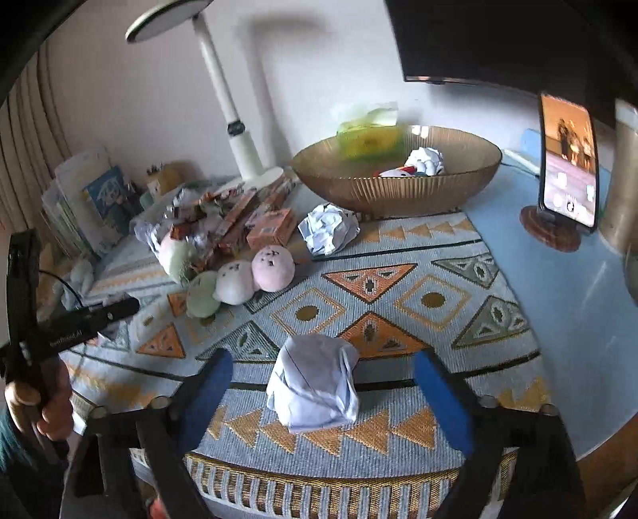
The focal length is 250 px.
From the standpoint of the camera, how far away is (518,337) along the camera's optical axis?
0.424 ft

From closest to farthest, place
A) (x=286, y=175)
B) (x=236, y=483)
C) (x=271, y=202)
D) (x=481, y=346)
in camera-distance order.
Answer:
(x=236, y=483)
(x=481, y=346)
(x=271, y=202)
(x=286, y=175)

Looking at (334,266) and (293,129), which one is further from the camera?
(293,129)

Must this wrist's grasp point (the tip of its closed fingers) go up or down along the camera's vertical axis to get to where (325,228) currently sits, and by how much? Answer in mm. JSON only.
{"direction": "up", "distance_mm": 87}

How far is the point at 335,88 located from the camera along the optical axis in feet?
1.367

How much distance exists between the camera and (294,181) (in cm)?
41.5

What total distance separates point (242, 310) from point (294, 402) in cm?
11.9

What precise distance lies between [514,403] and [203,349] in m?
0.237

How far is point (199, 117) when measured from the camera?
18.10 inches

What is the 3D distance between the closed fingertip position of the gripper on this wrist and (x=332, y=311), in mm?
62

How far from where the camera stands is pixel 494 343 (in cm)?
13.4

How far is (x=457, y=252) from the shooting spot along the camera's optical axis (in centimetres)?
20.2

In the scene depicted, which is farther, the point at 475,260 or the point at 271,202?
the point at 271,202

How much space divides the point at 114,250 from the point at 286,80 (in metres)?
0.588

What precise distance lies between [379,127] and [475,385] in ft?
1.387

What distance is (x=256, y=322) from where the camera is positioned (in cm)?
19.9

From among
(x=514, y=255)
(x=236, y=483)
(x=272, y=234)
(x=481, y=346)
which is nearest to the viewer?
(x=236, y=483)

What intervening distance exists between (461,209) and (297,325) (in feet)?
0.741

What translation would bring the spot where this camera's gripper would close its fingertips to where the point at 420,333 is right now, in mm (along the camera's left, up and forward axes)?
(-68, 0, 27)

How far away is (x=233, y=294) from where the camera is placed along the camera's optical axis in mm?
203

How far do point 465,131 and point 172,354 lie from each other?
690 mm

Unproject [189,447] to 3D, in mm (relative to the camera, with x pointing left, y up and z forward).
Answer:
(42, -53, 57)

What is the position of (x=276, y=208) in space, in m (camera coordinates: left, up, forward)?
(0.063, 0.104, 0.344)

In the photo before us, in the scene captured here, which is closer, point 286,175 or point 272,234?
point 272,234

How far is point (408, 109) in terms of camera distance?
16.90 inches

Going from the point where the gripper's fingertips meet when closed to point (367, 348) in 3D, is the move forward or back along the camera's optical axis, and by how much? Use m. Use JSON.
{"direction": "forward", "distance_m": 0.030}

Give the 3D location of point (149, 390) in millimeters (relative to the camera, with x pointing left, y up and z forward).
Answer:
(153, -98, 166)
